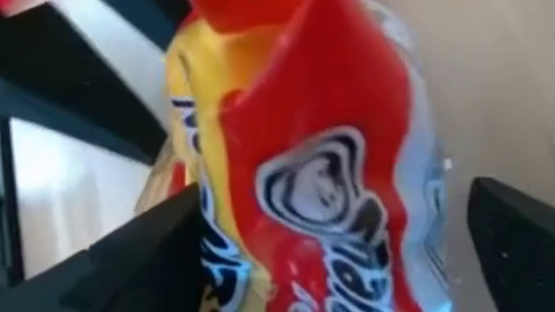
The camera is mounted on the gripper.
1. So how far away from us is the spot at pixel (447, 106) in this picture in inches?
4.3
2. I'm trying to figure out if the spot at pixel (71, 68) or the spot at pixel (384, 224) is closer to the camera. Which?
spot at pixel (384, 224)
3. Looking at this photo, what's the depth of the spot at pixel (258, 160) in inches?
2.9
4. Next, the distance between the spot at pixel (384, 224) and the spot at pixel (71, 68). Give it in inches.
4.2
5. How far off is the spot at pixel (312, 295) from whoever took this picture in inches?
3.2
